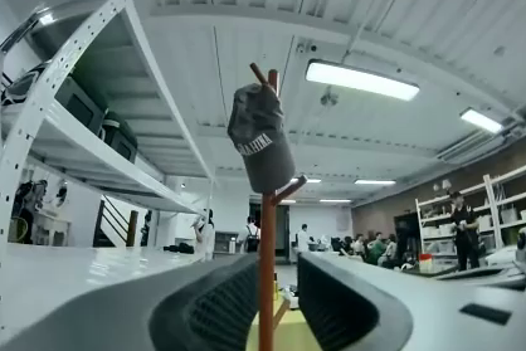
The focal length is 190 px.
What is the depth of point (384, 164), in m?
4.083
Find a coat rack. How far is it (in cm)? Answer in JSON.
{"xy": [271, 200], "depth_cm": 39.8}
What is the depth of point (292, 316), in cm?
86.1
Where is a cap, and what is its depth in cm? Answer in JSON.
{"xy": [257, 135], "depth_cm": 37.3}
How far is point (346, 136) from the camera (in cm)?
307.2
